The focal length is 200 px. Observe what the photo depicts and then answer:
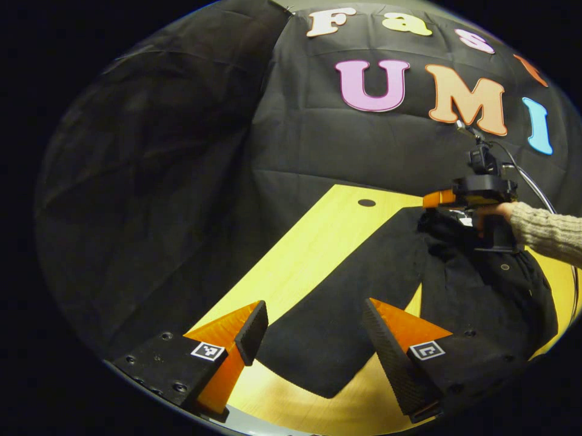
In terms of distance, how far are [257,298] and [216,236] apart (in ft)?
1.596

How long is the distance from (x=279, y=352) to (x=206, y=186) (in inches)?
22.96

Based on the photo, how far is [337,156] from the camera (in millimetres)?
712

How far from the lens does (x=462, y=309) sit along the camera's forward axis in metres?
0.148

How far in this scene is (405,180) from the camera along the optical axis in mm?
599

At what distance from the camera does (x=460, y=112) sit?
35.2 cm

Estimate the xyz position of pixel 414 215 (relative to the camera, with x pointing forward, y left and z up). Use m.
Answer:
(0.373, -0.279, 0.008)

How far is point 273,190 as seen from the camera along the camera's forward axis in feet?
2.990

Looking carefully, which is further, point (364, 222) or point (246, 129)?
point (246, 129)

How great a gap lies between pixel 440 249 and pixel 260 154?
0.817 metres

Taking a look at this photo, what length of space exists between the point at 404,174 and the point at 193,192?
72.2 cm

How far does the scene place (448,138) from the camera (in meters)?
0.441

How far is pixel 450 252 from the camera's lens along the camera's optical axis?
228mm

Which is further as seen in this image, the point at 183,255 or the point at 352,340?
the point at 183,255

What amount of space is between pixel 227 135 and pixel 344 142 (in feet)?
1.477

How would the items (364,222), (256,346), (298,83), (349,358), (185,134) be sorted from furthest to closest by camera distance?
(298,83), (185,134), (364,222), (349,358), (256,346)

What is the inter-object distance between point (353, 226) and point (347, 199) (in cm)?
15.9

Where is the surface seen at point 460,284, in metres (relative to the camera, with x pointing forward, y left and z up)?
(0.184, -0.246, -0.114)

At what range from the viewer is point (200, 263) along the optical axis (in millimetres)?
584

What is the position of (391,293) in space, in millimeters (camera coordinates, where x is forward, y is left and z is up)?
(217, -134, -118)

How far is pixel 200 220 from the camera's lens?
0.588m

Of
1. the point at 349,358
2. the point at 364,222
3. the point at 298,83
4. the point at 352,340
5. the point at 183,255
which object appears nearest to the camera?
the point at 349,358

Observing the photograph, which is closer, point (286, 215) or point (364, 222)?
point (364, 222)
